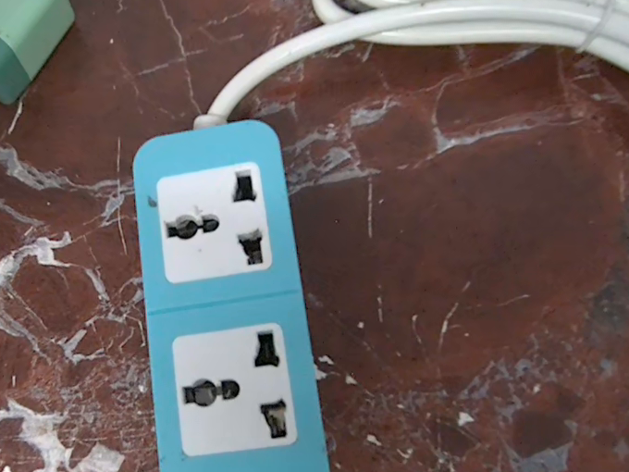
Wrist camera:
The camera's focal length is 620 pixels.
- measured depth of the spot at pixel (524, 49): 10 inches
- measured depth of the spot at pixel (23, 421): 8 inches
- depth reading for the spot at pixel (67, 158): 9 inches
- lens-to-spot at pixel (72, 297) distance: 9 inches
- range to the spot at pixel (462, 389): 9 inches
